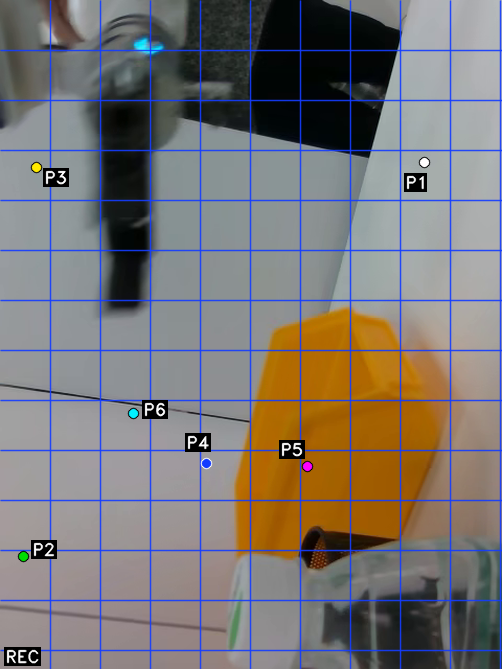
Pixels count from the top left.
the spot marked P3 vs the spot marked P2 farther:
The spot marked P3
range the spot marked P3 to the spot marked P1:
19 inches
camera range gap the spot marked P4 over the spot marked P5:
14 inches
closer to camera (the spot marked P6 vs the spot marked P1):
The spot marked P1
